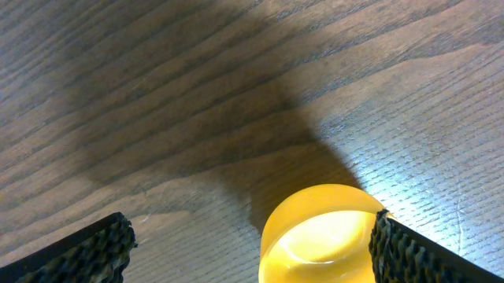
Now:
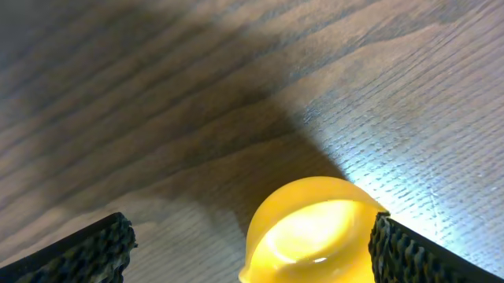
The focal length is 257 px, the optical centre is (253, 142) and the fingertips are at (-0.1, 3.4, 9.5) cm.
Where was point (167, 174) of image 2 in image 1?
[206, 167]
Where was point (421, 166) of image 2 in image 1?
[450, 182]
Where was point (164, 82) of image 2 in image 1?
[210, 82]
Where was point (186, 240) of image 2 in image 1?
[215, 231]
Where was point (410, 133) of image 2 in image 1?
[442, 149]
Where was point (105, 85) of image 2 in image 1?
[156, 81]
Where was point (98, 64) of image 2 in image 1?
[152, 61]
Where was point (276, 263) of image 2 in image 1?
[289, 263]
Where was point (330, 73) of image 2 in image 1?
[368, 85]
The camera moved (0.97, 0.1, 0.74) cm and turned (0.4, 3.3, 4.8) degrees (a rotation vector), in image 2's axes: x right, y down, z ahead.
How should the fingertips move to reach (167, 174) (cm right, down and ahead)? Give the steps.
In image 1: (206, 167)
Lens distortion: small
Corrected for the turn = (206, 167) rotated by (-0.4, -3.3, -4.8) degrees = (193, 174)
Shift in x = 193 - 167 = 26 px
Pixels from centre = 193 - 253 = -60 px
Depth = (focal length * move right - pixels from centre * move ahead) / shift = (257 * 0.97 - (-60) * 0.74) / 26 = (249.29 - (-44.4)) / 26 = 293.69 / 26 = 11.3 cm
Right of the camera = (x - centre x) * depth / focal length = (167 - 253) * 11.3 / 257 = -3.8 cm
Down from the camera = (y - centre y) * depth / focal length = (174 - 142) * 11.3 / 257 = 1.4 cm
From the fingertips = (right, down, depth) - fingertips = (-3.8, 1.4, 11.3) - (-0.1, 3.4, 9.5) = (-3.7, -2.0, 1.8) cm
Between the fingers? no
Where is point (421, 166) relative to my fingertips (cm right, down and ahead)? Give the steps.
In image 1: (450, 182)
Lens distortion: small
Corrected for the turn = (450, 182) rotated by (-0.4, -3.3, -4.8) degrees = (430, 167)
Shift in x = 430 - 421 = 9 px, too small to triangulate
Estimated depth ~ 12.3 cm
Right of the camera = (x - centre x) * depth / focal length = (421 - 253) * 12.3 / 257 = 8.0 cm
Down from the camera = (y - centre y) * depth / focal length = (166 - 142) * 12.3 / 257 = 1.1 cm
From the fingertips = (right, down, depth) - fingertips = (8.0, 1.1, 12.3) - (-0.1, 3.4, 9.5) = (8.1, -2.3, 2.8) cm
Between the fingers? no
